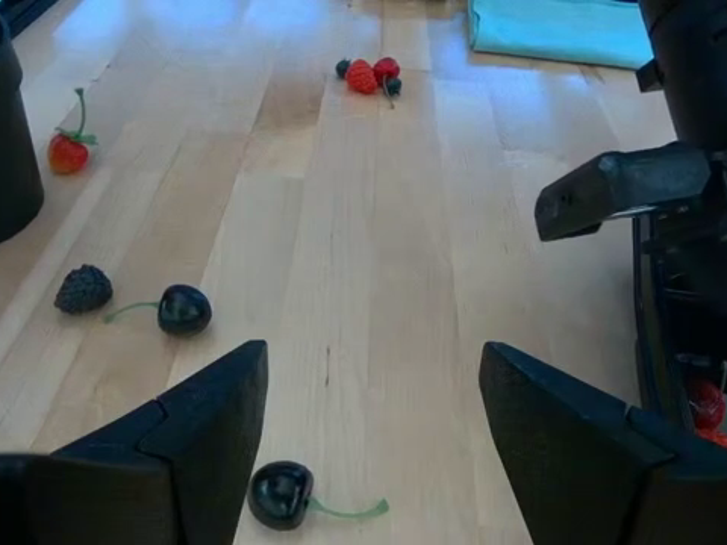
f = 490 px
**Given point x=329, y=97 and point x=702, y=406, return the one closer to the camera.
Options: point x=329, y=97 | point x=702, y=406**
point x=702, y=406

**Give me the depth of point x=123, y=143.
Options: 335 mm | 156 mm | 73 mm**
335 mm

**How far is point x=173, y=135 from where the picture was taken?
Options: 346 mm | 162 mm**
346 mm

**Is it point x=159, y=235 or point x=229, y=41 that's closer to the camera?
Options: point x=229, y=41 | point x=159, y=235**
point x=159, y=235

